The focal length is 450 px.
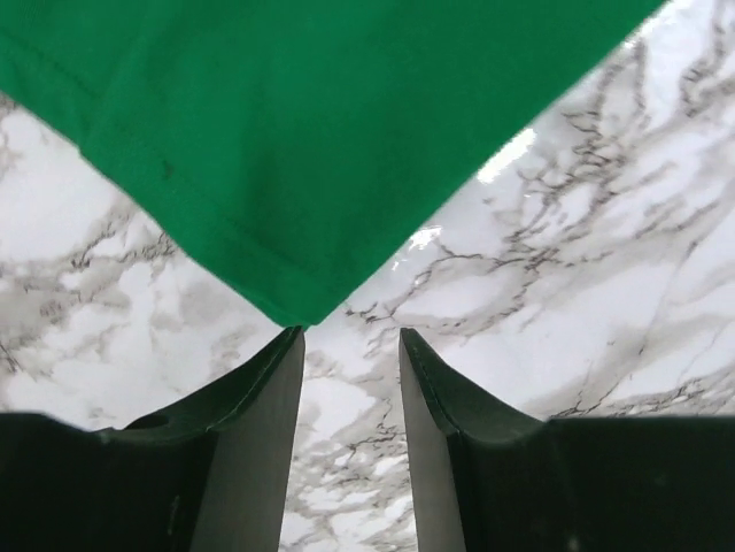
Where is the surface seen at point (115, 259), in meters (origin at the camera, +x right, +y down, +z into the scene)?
(-0.115, -0.010, 0.202)

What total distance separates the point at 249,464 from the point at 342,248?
10.6 cm

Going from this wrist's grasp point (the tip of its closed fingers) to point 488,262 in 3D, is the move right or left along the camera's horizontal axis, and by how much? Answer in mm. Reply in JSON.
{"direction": "right", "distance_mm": 56}

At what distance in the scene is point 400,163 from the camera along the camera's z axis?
163mm

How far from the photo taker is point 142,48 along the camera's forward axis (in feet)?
0.458

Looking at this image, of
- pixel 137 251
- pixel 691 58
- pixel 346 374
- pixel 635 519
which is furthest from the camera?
pixel 346 374

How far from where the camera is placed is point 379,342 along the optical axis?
0.700ft

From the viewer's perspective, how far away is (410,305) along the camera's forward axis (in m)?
0.201

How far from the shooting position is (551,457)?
0.113ft

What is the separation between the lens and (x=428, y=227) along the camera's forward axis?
0.595 ft

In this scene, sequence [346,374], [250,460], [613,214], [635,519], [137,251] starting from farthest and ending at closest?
[346,374] → [137,251] → [613,214] → [250,460] → [635,519]

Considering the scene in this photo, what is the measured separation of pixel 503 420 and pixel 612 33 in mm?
132

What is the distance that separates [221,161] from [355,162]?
0.154ft

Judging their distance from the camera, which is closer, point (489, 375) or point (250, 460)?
point (250, 460)

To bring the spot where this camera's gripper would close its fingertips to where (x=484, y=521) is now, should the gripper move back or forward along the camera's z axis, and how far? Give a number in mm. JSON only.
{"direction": "back", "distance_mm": 95}

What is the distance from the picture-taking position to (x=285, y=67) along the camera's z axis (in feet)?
0.474

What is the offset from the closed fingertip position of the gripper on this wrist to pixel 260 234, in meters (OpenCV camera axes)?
(-0.035, -0.037, 0.021)

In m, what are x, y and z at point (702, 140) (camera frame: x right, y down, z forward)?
(0.117, -0.049, 0.156)

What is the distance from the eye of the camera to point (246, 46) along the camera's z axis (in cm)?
14.1

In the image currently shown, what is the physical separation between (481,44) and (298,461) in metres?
0.232

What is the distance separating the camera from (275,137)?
15.4 cm

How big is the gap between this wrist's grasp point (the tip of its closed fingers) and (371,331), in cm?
6.2

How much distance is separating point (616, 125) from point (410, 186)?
0.245ft

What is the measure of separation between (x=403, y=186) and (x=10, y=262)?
0.186 meters

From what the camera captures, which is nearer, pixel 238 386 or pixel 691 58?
pixel 238 386

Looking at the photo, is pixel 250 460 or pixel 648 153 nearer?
pixel 250 460

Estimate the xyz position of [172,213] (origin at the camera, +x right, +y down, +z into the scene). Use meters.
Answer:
(-0.072, -0.025, 0.163)
